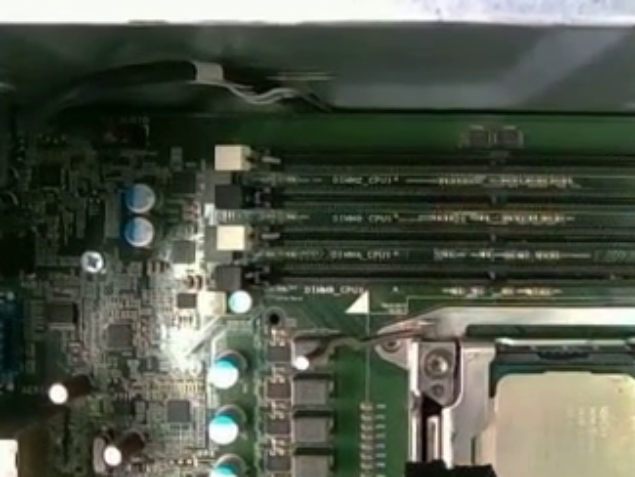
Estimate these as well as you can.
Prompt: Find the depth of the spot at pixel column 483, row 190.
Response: 20.8cm.

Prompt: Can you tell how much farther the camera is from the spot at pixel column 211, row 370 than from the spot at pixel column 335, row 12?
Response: Looks like 14.7cm.

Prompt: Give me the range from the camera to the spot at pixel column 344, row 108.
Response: The camera is 20.7cm from the spot at pixel column 344, row 108.

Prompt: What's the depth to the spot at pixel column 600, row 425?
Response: Roughly 20.2cm from the viewpoint.

